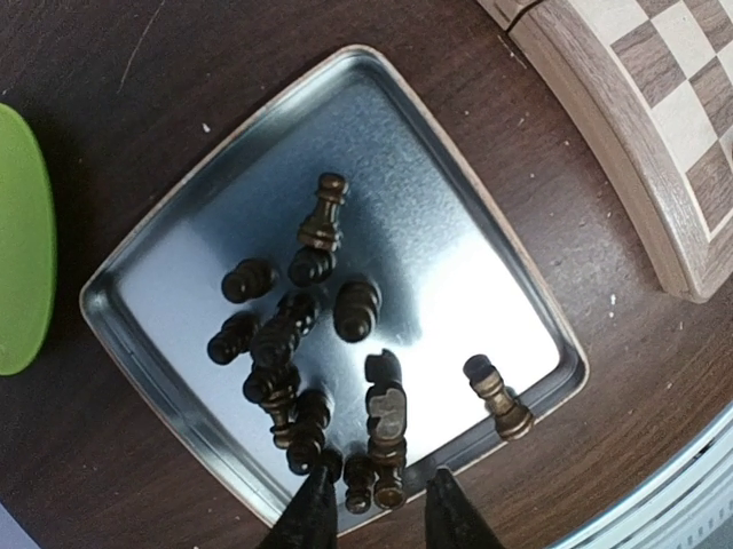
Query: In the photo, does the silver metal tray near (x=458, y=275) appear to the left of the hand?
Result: no
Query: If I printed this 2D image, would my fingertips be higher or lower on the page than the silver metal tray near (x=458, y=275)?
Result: lower
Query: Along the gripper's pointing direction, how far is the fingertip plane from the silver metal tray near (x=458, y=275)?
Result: 7.6 centimeters
